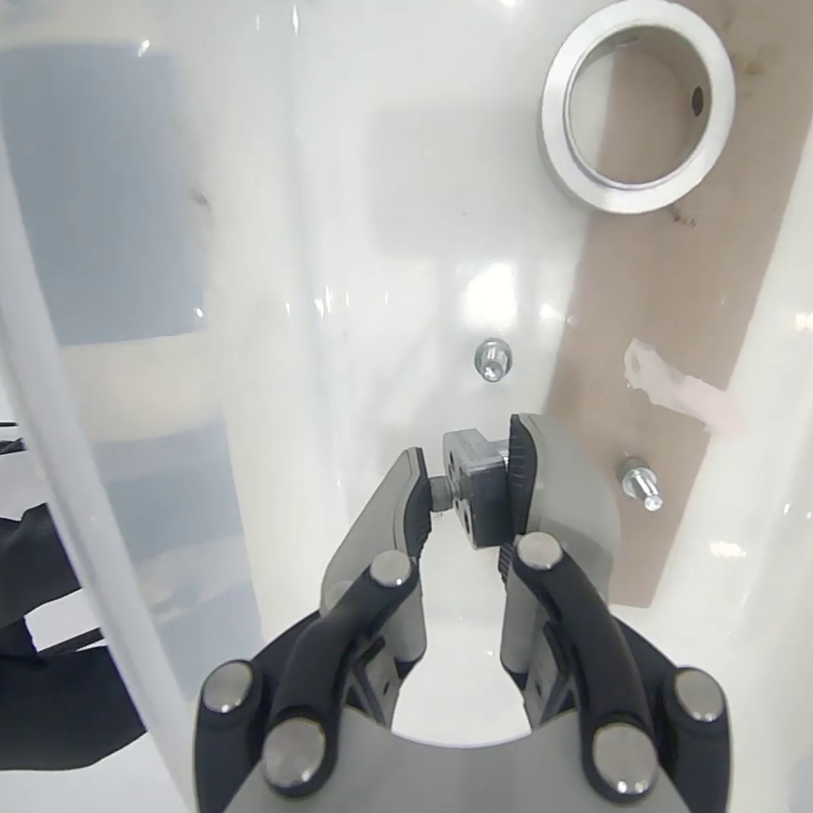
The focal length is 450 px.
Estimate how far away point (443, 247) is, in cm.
14.1
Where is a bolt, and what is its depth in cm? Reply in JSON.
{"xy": [637, 480], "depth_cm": 16.1}
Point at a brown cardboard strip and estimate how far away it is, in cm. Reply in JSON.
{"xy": [678, 276], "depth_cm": 14.2}
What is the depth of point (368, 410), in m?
0.163
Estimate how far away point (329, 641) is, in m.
0.073
